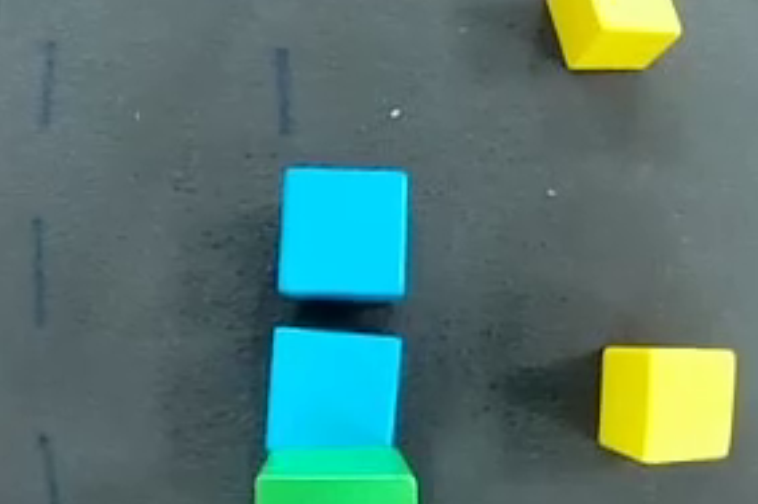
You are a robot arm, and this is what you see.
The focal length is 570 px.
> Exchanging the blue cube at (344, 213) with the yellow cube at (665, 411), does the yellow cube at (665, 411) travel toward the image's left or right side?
left
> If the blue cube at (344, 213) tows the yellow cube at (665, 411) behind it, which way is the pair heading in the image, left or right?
left
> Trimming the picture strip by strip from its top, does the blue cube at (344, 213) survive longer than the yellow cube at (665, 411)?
no
